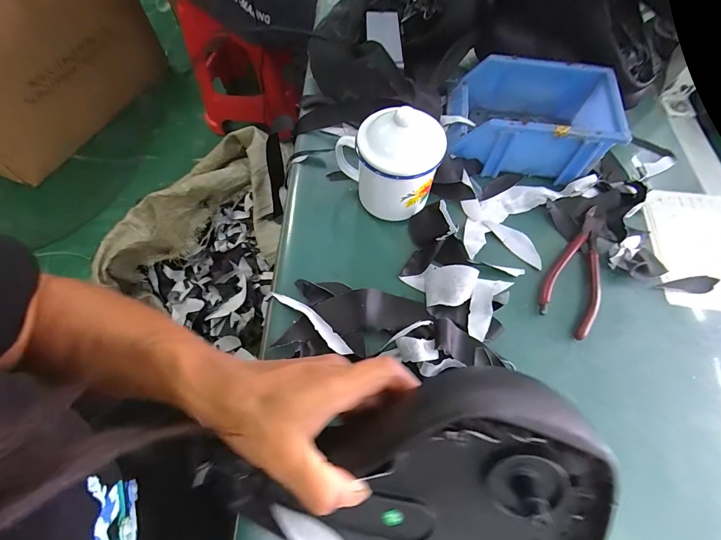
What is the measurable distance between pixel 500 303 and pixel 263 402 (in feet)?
0.79

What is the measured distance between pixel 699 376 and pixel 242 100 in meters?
1.65

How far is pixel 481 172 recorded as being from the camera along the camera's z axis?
43.0 centimetres

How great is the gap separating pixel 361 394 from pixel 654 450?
275mm

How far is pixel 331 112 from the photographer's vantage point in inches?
18.04

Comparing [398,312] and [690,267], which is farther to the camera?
[690,267]

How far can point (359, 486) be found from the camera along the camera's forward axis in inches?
7.31

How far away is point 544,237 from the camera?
0.39 meters

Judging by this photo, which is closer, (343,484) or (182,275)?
(343,484)

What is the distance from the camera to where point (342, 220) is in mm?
402

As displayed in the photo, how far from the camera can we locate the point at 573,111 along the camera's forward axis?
0.46 m

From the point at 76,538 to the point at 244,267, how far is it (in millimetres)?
740

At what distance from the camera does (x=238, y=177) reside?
867mm

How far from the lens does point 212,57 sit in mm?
1603

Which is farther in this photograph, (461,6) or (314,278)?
(461,6)

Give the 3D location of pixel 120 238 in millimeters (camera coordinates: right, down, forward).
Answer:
(-552, -72, 813)

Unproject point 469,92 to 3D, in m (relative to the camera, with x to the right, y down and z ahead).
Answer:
(0.141, -0.229, 0.454)

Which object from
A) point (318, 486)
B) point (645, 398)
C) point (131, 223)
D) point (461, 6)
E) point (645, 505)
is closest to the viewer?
point (318, 486)

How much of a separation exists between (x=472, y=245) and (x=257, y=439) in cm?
28.7

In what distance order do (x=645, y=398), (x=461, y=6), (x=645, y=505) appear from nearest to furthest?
1. (x=645, y=505)
2. (x=645, y=398)
3. (x=461, y=6)

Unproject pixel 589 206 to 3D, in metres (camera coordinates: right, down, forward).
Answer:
(0.262, -0.072, 0.405)

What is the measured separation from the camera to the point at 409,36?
1.602ft

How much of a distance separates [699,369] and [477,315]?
0.21m
